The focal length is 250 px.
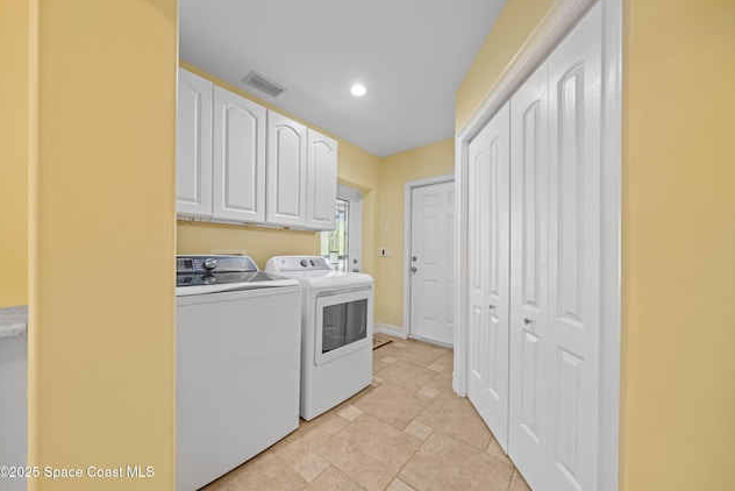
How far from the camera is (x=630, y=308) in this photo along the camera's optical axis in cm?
68

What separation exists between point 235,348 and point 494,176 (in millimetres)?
1794

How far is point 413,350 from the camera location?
2928 millimetres

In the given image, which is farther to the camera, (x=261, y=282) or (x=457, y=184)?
(x=457, y=184)

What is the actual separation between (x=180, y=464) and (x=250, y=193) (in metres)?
1.53

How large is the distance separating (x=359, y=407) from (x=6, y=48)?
7.87 ft

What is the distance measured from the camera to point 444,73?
1927 millimetres

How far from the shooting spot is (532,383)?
3.93 ft

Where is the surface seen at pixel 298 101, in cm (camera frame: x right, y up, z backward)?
(-62, 129, -228)

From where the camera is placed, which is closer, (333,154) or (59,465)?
(59,465)

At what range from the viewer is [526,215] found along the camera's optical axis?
49.3 inches

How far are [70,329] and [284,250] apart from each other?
1895 millimetres

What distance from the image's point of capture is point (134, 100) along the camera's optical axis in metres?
0.68

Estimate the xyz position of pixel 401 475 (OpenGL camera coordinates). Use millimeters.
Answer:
(176, -1171, -1278)

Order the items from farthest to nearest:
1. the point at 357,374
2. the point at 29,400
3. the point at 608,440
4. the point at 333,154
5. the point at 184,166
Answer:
1. the point at 333,154
2. the point at 357,374
3. the point at 184,166
4. the point at 608,440
5. the point at 29,400

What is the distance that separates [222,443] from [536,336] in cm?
162

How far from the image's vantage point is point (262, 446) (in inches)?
55.7

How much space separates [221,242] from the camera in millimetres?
2016

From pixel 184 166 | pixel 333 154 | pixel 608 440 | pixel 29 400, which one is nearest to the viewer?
pixel 29 400

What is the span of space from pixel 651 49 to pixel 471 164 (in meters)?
1.33

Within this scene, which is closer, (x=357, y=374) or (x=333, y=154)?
(x=357, y=374)

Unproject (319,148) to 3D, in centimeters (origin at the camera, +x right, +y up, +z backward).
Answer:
(-44, 89, -233)

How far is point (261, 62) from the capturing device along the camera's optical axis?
1.79 metres
